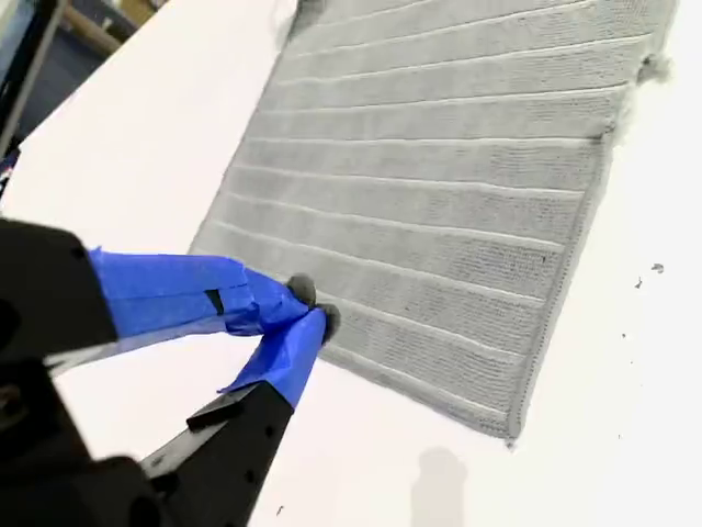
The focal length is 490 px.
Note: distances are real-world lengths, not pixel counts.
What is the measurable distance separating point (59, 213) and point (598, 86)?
0.551m

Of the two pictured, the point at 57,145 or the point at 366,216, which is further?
the point at 57,145

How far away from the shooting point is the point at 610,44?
0.220 meters

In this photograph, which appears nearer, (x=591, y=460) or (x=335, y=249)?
(x=591, y=460)

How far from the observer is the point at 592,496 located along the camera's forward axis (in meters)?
0.169

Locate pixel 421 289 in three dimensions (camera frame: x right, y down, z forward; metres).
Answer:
(0.032, 0.013, 0.235)

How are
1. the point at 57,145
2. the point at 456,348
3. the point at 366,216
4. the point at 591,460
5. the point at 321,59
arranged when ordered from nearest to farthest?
1. the point at 591,460
2. the point at 456,348
3. the point at 366,216
4. the point at 321,59
5. the point at 57,145

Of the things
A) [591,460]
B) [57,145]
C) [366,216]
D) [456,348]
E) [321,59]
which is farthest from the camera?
[57,145]

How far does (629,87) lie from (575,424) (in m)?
0.140

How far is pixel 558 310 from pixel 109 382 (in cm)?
31.2

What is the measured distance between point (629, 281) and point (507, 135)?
0.090m

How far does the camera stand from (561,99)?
226mm

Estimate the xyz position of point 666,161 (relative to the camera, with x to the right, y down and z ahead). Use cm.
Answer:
(11.9, -3.8, 19.0)

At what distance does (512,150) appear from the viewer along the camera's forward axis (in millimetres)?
232

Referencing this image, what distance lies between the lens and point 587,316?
188 millimetres

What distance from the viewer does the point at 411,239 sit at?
9.76 inches

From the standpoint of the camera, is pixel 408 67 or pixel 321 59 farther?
pixel 321 59

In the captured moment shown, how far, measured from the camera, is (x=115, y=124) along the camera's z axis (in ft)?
1.784

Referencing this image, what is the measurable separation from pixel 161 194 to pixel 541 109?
32.1 cm

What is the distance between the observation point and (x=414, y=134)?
27.3cm

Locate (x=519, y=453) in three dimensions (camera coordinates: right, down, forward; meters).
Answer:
(0.062, 0.072, 0.187)

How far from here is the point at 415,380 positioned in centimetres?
22.1

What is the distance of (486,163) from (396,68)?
102 millimetres
